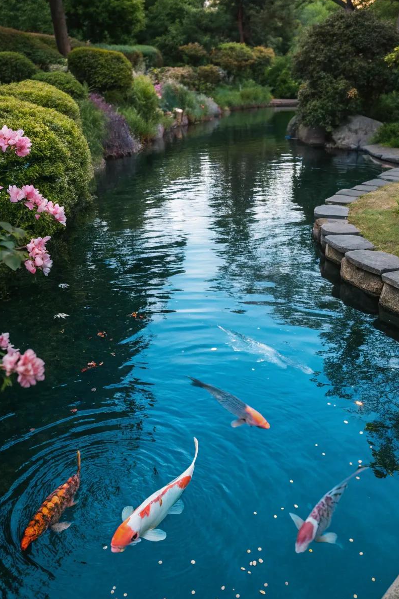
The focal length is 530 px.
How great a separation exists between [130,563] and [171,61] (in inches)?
1480

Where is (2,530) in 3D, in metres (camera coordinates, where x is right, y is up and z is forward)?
(-1.07, -1.24, 2.90)

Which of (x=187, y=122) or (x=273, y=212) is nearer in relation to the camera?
(x=273, y=212)

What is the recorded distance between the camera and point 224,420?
3862 millimetres

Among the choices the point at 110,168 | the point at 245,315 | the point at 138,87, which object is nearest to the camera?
the point at 245,315

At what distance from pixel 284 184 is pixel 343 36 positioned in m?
7.88

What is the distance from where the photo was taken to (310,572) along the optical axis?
2.69 meters

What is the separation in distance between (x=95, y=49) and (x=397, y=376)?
16061 mm

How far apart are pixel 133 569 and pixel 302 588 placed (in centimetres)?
82

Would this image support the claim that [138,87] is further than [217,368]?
Yes

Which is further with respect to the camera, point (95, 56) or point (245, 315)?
point (95, 56)

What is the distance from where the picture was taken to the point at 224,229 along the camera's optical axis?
8.47 meters

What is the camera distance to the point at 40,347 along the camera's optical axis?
16.0 feet

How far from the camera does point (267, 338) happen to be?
499 centimetres

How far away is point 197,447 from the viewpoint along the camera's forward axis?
3.19 metres

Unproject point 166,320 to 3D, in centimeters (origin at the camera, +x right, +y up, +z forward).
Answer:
(-34, -21, 540)

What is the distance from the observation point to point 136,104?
59.5 ft

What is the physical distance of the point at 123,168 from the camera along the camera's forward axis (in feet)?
46.7

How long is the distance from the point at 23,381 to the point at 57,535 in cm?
146

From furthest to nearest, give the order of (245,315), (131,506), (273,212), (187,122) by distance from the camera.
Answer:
(187,122), (273,212), (245,315), (131,506)

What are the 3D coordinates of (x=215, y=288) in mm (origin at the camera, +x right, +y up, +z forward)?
(187, 127, 6142)

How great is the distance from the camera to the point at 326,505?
289 centimetres

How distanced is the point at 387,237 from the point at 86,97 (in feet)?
35.1
